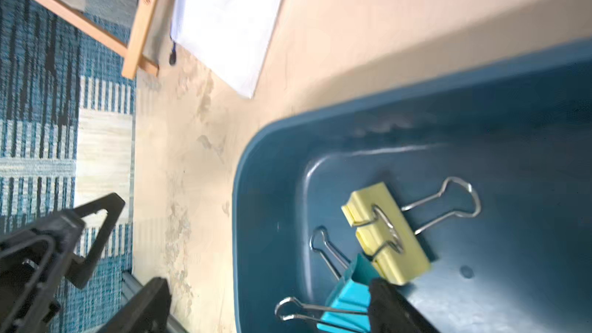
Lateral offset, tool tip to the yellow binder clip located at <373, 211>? 6.2 cm to the right
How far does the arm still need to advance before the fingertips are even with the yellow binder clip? 5.6 cm
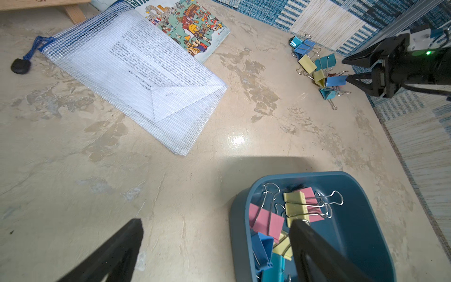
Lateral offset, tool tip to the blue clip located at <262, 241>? 5.5 cm to the right
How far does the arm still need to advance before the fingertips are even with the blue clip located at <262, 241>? 6.0 cm
